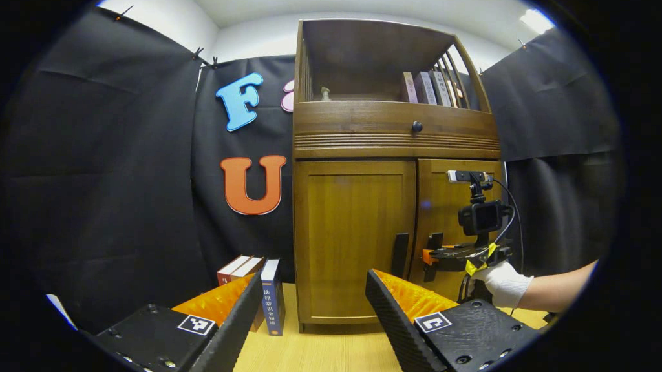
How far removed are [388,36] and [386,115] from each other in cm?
42.8

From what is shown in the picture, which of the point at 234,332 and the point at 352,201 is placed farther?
the point at 352,201

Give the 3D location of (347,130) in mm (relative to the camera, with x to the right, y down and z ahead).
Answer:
(37, -136, 433)

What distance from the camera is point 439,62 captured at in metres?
0.618

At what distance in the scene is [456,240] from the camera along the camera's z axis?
44.1 centimetres

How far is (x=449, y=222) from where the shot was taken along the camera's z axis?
1.440 feet

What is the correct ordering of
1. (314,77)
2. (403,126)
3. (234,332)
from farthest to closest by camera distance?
(314,77)
(403,126)
(234,332)

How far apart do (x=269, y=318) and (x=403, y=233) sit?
1.454 ft

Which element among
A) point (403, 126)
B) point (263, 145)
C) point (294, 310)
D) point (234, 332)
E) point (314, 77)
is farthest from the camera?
point (263, 145)

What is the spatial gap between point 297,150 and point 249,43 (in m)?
1.106

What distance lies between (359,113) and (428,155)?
0.190 m

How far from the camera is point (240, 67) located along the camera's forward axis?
84.8 cm

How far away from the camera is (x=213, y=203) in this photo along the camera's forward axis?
0.842m

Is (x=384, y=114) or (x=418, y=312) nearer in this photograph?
(x=418, y=312)

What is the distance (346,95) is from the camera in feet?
2.586

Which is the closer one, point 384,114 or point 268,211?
point 384,114

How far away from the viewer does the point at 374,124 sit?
0.433 m

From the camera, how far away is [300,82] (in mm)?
452

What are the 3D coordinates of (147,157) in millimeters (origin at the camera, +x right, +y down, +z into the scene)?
(-672, -120, 530)

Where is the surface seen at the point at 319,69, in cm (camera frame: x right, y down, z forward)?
(-4.0, -57.6, 76.9)

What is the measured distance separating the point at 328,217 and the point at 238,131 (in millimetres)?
705

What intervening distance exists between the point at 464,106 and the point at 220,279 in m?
0.966

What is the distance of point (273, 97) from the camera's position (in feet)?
2.864
